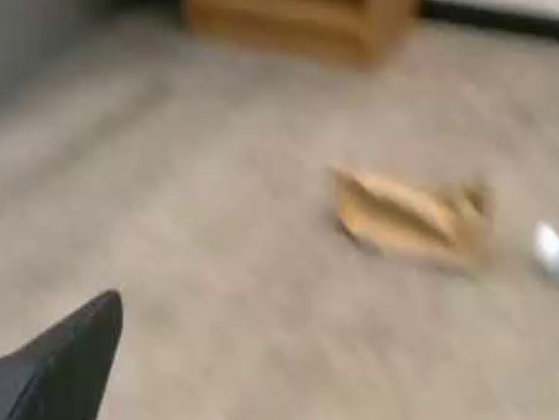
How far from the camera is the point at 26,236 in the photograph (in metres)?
0.714

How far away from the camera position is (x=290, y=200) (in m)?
0.768

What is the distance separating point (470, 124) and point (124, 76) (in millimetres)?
594

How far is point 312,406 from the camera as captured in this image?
1.679 ft

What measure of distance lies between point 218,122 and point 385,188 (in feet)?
1.170

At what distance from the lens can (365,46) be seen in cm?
109.7

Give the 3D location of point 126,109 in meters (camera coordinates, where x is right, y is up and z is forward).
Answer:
(-0.239, 0.118, 0.983)

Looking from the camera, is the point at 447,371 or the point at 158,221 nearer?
the point at 447,371

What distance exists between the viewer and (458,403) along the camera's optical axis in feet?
1.675

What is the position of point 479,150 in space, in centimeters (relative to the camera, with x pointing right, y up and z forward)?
(29.1, 6.5, 87.3)

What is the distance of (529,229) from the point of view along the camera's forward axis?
2.339 ft

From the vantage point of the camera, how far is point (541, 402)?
511 mm

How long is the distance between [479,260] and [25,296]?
47.9 cm

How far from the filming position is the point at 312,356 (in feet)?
1.832

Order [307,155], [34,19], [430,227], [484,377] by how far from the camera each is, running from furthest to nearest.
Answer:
[34,19], [307,155], [430,227], [484,377]

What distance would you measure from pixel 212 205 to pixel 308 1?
21.93 inches

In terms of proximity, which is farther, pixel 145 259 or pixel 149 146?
pixel 149 146

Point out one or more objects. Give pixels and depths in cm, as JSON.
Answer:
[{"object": "crumpled brown paper bag", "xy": [412, 216], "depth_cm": 66.4}]
